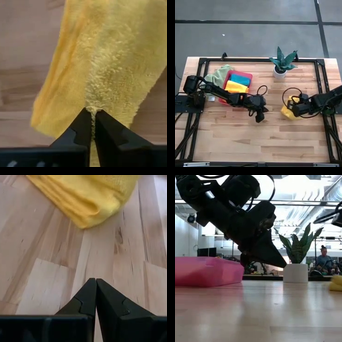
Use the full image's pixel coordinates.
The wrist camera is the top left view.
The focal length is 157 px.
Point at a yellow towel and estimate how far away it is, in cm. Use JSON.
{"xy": [90, 102], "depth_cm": 10.6}
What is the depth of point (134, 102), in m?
0.126
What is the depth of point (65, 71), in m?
0.157
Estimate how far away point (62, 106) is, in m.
0.165
